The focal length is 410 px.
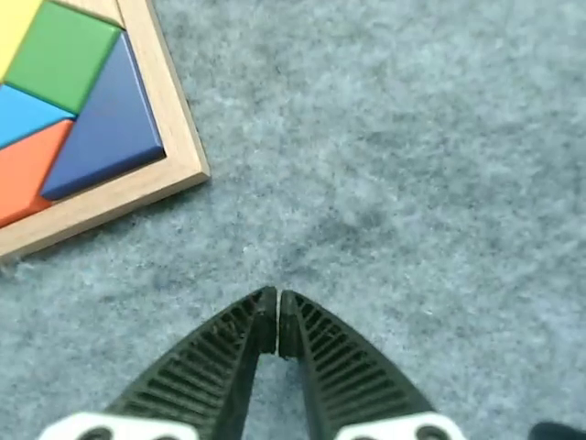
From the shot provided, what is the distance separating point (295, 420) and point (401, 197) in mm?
76

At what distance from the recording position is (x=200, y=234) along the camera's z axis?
0.140 metres

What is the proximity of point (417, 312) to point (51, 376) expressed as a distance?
124 millimetres

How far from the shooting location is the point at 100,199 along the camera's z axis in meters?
0.140

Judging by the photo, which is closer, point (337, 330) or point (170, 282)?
point (337, 330)

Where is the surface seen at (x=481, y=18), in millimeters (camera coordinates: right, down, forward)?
(58, -66, 135)

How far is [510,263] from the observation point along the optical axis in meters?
0.124

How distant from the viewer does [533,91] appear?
129mm

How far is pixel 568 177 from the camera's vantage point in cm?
12.5

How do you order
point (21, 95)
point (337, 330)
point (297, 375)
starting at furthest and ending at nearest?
1. point (21, 95)
2. point (297, 375)
3. point (337, 330)

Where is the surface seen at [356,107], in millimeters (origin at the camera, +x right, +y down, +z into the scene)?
(18, -37, 137)

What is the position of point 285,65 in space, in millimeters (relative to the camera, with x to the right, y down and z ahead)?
(-6, -53, 143)

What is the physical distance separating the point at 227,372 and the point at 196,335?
0.054 feet

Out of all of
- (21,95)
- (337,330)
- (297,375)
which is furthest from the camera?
(21,95)

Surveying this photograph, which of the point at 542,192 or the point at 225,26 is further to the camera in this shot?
the point at 225,26

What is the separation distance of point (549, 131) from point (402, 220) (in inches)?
2.05

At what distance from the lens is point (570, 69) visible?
5.07 inches

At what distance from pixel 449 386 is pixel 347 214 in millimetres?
59

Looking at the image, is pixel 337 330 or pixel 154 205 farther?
pixel 154 205

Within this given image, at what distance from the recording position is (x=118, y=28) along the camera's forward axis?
0.484ft

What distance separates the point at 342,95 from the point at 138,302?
98mm

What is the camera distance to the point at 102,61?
14.6 centimetres

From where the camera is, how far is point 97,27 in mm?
148
